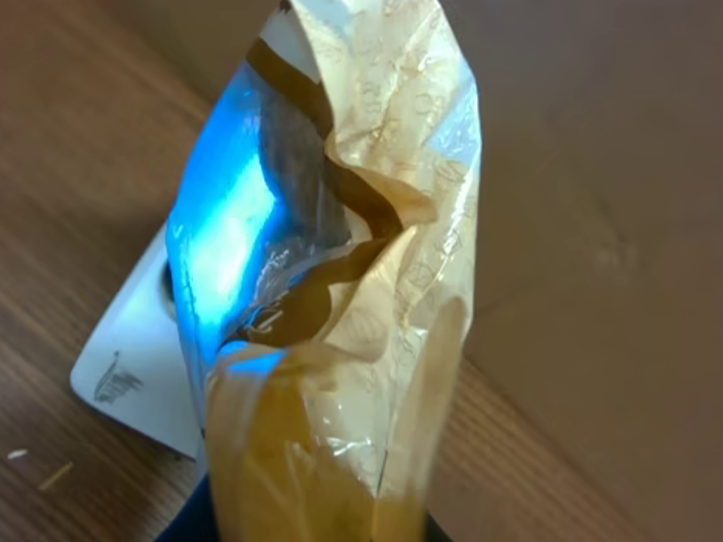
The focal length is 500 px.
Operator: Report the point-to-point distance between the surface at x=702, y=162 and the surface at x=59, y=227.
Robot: 267 mm
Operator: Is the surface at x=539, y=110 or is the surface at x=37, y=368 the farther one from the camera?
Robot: The surface at x=539, y=110
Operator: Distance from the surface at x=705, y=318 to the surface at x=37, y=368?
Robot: 292 mm
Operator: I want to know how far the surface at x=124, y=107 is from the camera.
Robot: 252 mm
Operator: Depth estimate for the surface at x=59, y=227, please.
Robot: 210 mm
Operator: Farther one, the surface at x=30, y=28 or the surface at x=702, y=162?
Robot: The surface at x=30, y=28
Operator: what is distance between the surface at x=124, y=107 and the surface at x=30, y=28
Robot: 60 mm
